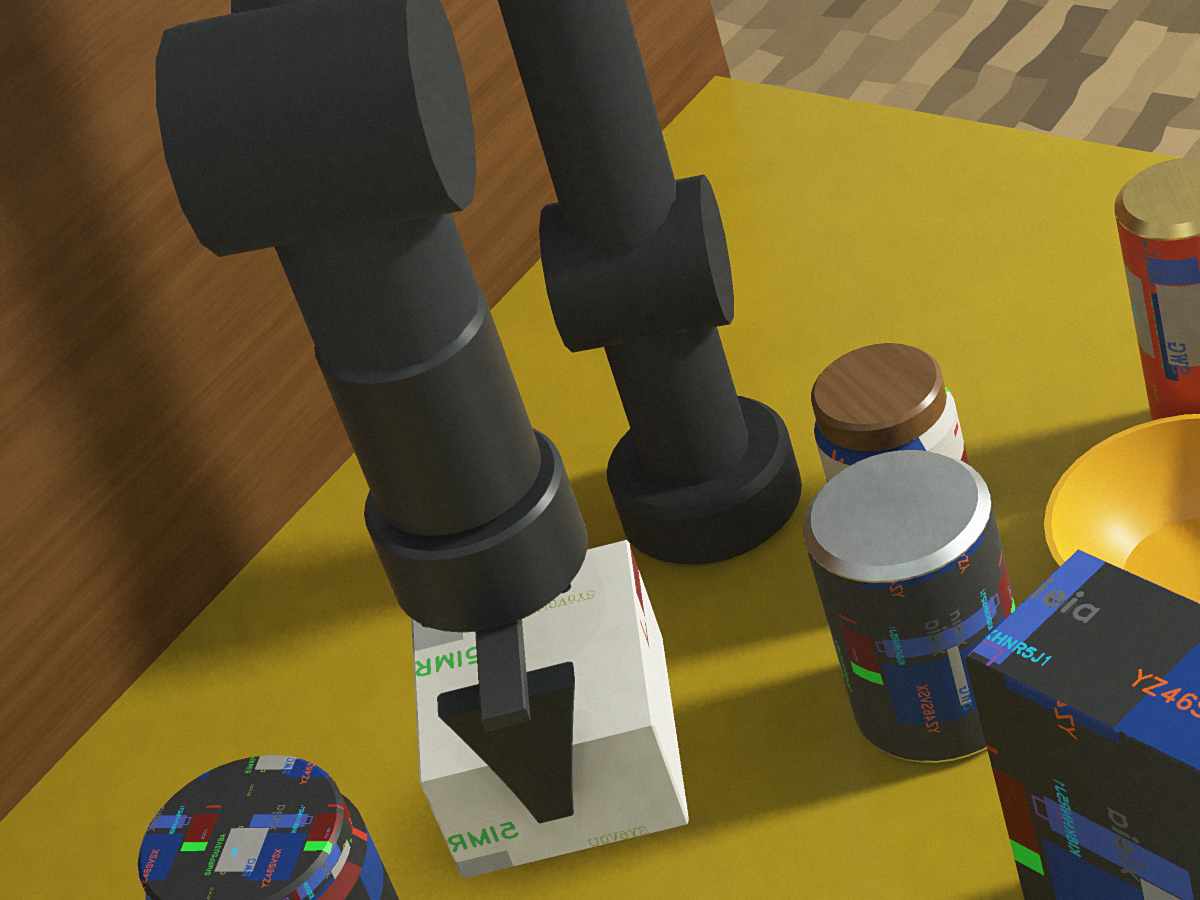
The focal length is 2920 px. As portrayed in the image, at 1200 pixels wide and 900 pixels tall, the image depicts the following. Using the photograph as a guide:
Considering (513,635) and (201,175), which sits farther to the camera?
(513,635)

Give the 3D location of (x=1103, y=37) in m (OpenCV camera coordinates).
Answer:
(0.490, -0.401, 2.842)

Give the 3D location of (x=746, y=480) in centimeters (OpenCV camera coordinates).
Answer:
(6.4, 1.3, 128.4)

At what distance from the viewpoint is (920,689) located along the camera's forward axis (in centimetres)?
114.5

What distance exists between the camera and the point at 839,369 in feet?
4.002

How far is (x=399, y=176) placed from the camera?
0.764 metres

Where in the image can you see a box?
(606, 725)

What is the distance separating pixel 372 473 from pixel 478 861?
14.1cm

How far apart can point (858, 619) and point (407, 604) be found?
11.76 inches

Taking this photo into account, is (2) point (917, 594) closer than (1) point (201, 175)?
No

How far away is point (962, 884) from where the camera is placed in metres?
1.126

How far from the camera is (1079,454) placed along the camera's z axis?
1294 millimetres

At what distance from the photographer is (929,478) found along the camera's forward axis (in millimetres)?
1140

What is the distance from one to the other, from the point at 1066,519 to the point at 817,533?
14.2 cm

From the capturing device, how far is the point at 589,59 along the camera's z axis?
3.812 feet

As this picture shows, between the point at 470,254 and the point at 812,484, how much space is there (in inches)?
9.59

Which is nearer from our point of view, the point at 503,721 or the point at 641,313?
the point at 503,721

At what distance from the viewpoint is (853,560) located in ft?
3.660
